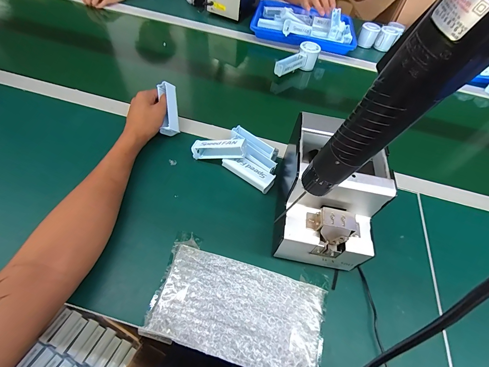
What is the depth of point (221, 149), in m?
0.450
